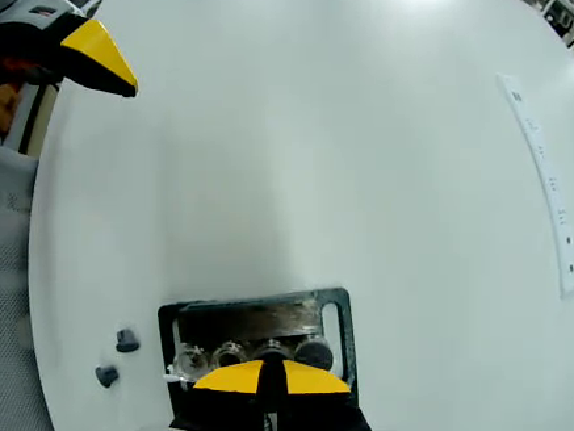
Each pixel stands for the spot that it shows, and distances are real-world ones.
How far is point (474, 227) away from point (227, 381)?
231 millimetres

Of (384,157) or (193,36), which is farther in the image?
(193,36)

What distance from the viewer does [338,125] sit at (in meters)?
0.226

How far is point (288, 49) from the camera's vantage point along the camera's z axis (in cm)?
25.0

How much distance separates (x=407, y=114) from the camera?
234 millimetres

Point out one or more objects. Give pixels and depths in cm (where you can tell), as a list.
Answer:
- thin white strip (547, 178)
- dark stopper (315, 352): 12.2 cm
- dark vise (258, 314): 14.3 cm

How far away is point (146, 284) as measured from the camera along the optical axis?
0.185m

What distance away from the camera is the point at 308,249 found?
0.197 m

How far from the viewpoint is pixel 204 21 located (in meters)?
0.263

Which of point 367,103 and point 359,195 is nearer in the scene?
point 359,195

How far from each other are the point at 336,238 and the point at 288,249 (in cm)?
3.6

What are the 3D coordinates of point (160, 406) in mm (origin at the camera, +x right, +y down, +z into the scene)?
(-94, 146, 160)

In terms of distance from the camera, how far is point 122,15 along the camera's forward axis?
27.5cm

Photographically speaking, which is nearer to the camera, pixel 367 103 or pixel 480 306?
pixel 480 306

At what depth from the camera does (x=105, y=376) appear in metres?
0.153

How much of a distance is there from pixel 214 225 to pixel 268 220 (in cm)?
4.0

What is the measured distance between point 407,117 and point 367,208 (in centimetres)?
10.4

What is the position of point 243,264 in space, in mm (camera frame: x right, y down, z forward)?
(-30, 35, 193)
